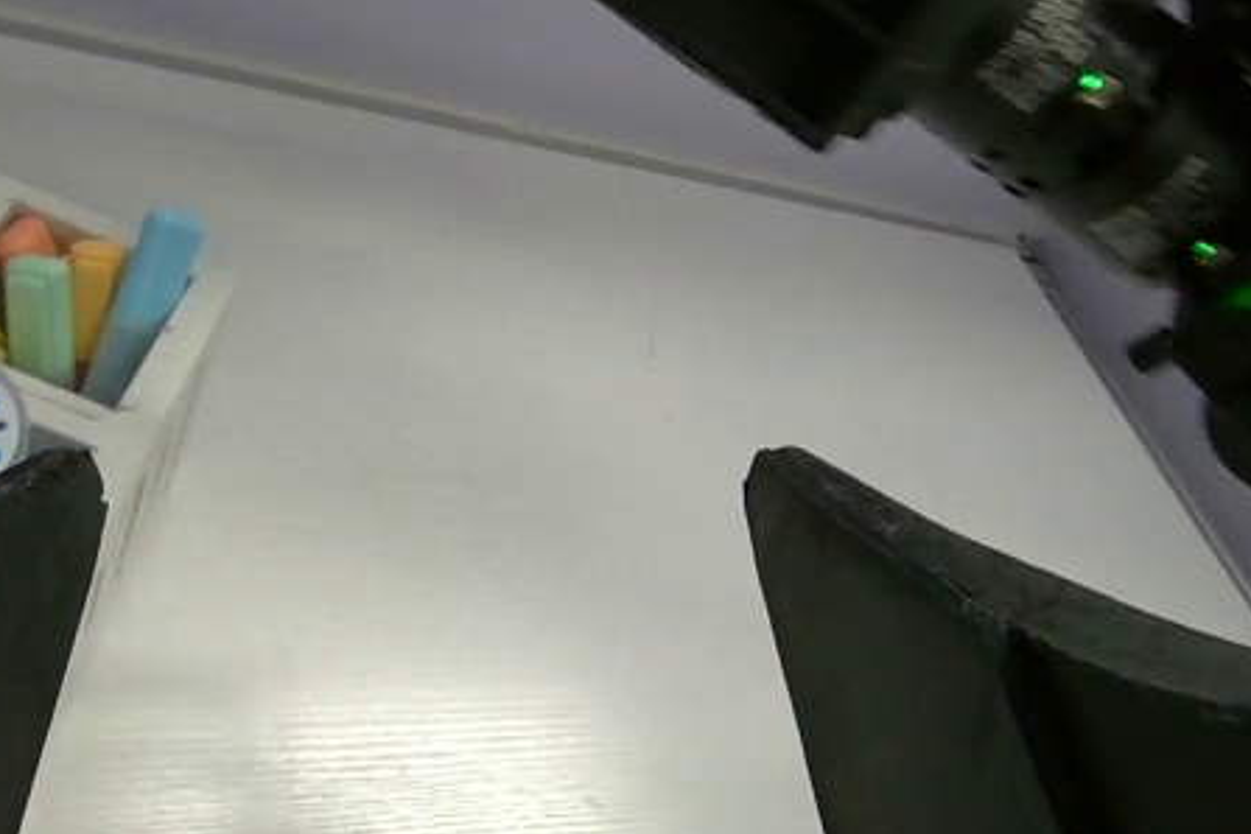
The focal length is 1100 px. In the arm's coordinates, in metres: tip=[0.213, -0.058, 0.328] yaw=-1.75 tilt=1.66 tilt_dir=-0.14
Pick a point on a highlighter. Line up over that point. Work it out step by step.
Highlighter: pixel (37, 284)
Going straight down, the gripper lands: below the picture
Offset right in the picture ≈ -0.086 m
Offset up in the picture ≈ 0.200 m
Picture right, in the arm's axes = (cos(yaw), sin(yaw)) = (cos(-1.75), sin(-1.75)) = (-0.178, -0.984)
Picture up, in the arm's axes = (-sin(yaw), cos(yaw)) = (0.984, -0.178)
Move = offset right × picture right + offset up × picture up = -0.086 × (-0.178, -0.984) + 0.200 × (0.984, -0.178) = (0.212, 0.049) m
New position = tip + move = (0.213, -0.058) + (0.212, 0.049) = (0.425, -0.009) m
Distance to move = √(0.212² + 0.049²) = 0.218 m
Lined up before the move (within 0.02 m)? 0.218 ≥ 0.02, so no
